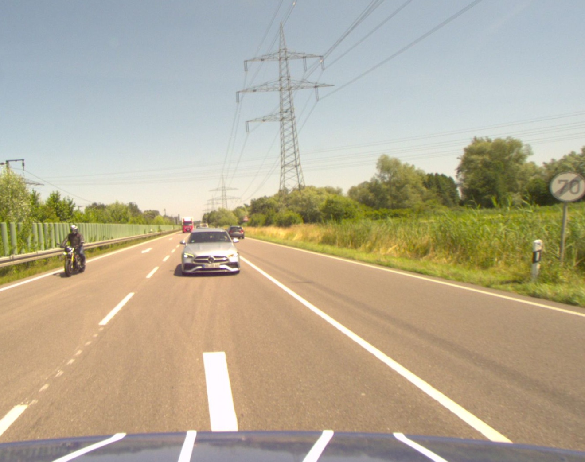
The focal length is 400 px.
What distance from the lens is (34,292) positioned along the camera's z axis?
31.5 feet

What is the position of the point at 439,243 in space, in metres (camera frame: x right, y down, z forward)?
(4.87, 0.46, 16.07)

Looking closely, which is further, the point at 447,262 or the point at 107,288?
the point at 447,262

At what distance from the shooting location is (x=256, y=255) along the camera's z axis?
68.3 feet

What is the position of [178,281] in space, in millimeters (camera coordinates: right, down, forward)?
(-3455, 1528, 11620)

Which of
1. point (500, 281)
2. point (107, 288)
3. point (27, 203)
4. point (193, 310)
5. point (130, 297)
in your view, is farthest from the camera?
point (27, 203)

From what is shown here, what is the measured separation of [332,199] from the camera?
49770 mm

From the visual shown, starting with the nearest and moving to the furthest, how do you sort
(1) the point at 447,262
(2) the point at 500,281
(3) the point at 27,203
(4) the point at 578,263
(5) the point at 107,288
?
(5) the point at 107,288, (2) the point at 500,281, (4) the point at 578,263, (1) the point at 447,262, (3) the point at 27,203

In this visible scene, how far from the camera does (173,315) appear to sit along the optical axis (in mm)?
7278

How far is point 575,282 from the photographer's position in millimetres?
11591

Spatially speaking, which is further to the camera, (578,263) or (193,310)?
(578,263)

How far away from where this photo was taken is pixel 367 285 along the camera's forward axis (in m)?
11.1

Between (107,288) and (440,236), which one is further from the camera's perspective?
(440,236)

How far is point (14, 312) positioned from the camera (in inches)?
287

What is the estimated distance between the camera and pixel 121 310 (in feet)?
25.8

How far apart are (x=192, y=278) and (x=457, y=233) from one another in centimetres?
934

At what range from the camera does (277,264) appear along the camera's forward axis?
54.3 ft

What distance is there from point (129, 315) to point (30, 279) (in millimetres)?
7960

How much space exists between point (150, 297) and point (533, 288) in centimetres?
802

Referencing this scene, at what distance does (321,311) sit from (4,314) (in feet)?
20.8

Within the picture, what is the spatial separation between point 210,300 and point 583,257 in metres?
9.32

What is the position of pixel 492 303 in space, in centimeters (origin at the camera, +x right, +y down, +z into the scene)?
(358, 137, 887)

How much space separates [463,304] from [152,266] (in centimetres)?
1149
